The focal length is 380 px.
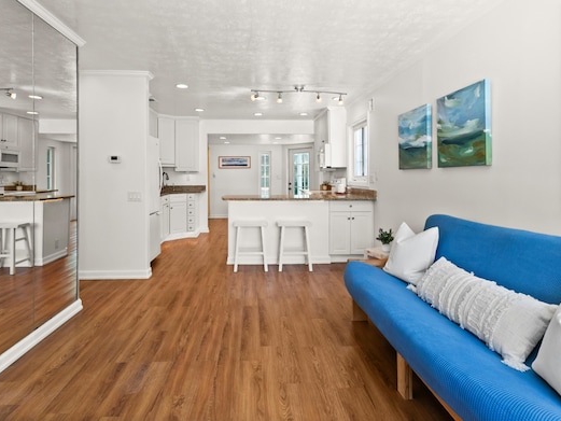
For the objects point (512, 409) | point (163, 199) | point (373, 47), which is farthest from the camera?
point (163, 199)

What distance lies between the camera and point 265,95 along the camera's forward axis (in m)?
5.57

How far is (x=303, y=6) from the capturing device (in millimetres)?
2816

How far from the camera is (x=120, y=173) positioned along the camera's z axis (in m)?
4.42

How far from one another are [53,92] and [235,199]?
8.72 ft

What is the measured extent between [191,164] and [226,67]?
12.7 feet

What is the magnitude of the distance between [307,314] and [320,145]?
4.50 meters

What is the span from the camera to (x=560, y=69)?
7.06 feet

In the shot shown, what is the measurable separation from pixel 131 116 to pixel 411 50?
3132mm

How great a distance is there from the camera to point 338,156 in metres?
6.52

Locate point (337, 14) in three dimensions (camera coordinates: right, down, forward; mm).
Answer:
(442, -1526, 2952)

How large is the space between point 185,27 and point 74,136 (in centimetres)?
136

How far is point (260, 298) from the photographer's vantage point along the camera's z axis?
3.78 metres

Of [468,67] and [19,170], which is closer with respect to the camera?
[19,170]

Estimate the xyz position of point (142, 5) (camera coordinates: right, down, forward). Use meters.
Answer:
(-1.01, -1.50, 2.74)

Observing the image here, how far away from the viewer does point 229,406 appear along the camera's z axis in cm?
194

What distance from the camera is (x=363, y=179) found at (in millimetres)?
5843

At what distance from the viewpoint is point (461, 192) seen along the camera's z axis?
10.3ft

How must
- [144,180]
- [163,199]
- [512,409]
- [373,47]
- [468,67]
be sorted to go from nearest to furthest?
[512,409] → [468,67] → [373,47] → [144,180] → [163,199]

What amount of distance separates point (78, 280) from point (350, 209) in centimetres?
355

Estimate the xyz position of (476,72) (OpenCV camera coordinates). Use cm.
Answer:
(148, -104, 291)

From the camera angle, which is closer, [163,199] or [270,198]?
[270,198]

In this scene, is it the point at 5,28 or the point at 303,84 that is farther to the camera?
the point at 303,84
